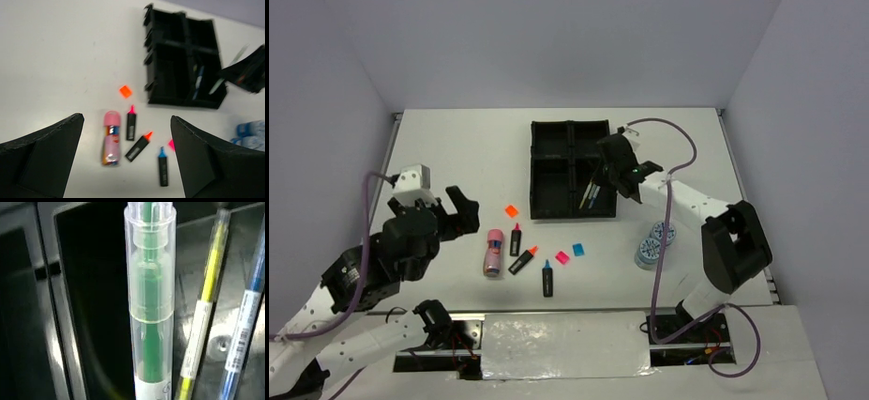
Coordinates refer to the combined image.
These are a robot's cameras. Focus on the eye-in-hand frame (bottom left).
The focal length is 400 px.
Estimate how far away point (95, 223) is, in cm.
20.3
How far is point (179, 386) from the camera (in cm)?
25.1
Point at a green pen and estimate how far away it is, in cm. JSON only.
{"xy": [151, 323], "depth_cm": 10.1}
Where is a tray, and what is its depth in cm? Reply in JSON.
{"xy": [62, 312], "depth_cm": 19.6}
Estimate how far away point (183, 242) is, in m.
0.245
